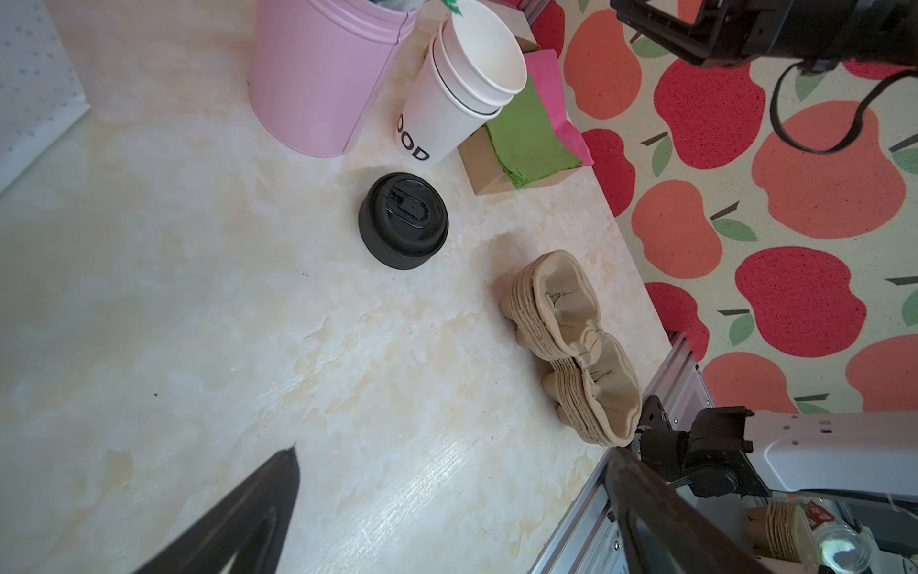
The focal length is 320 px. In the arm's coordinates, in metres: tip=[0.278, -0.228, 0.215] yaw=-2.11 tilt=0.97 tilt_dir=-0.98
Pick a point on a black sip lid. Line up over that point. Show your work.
Black sip lid: pixel (402, 221)
Spot straight below the gripper: (310, 434)
Error right in the picture ≈ 0.049 m
Error up in the picture ≈ 0.176 m
Picture right, in the arm's axes = (cos(yaw), sin(yaw)) = (cos(-2.11), sin(-2.11)) = (-0.513, -0.858)
Picture up, in the arm's axes = (-sin(yaw), cos(yaw)) = (0.858, -0.513)
Move = error right × picture right + error up × picture up = 0.049 × (-0.513, -0.858) + 0.176 × (0.858, -0.513) = (0.126, -0.132) m
Target = tip + move = (0.278, -0.228) + (0.126, -0.132) = (0.404, -0.360) m
Distance to move = √(0.126² + (-0.132)²) = 0.182 m
Lined up already (within 0.02 m)? 0.182 ≥ 0.02, so no
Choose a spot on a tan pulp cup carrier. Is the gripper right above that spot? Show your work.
Tan pulp cup carrier: pixel (572, 338)
Spot straight below the gripper: (310, 434)
Error right in the picture ≈ 0.255 m
Error up in the picture ≈ 0.088 m
Picture right, in the arm's axes = (cos(yaw), sin(yaw)) = (cos(-2.11), sin(-2.11)) = (-0.513, -0.858)
Picture up, in the arm's axes = (-sin(yaw), cos(yaw)) = (0.858, -0.513)
Move = error right × picture right + error up × picture up = 0.255 × (-0.513, -0.858) + 0.088 × (0.858, -0.513) = (-0.055, -0.264) m
Target = tip + move = (0.278, -0.228) + (-0.055, -0.264) = (0.223, -0.492) m
Distance to move = √((-0.055)² + (-0.264)²) = 0.270 m
Lined up (within 0.02 m)? 0.270 ≥ 0.02, so no
